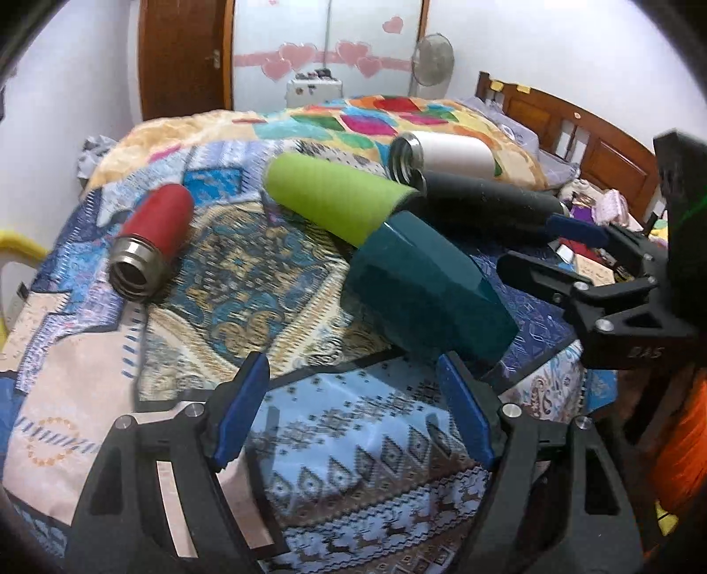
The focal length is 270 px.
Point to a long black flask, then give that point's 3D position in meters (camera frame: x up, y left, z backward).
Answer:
(491, 199), at (0.082, -0.131, -0.229)

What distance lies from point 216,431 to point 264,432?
0.213 feet

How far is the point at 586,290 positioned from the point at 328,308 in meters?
0.156

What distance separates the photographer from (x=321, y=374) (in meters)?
0.146

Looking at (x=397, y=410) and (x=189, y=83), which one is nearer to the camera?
(x=397, y=410)

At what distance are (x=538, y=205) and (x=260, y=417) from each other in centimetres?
31.5

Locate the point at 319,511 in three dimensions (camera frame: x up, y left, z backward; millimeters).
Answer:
(-106, 17, -93)

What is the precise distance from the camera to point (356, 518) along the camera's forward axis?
0.096 meters

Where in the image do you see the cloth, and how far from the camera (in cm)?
(248, 274), 20.7 cm

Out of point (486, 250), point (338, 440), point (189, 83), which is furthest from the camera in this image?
point (189, 83)

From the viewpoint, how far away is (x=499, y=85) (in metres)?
1.123

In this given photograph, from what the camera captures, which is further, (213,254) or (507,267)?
(213,254)

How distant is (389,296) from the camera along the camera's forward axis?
131mm

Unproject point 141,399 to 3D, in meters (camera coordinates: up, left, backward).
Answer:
(-0.071, 0.132, -0.118)

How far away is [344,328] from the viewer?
174 millimetres

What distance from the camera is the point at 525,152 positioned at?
2.826ft

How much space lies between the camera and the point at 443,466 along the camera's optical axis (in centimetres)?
11.4

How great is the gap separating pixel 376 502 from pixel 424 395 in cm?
6.7

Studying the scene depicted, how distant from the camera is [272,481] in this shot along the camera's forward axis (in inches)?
3.81
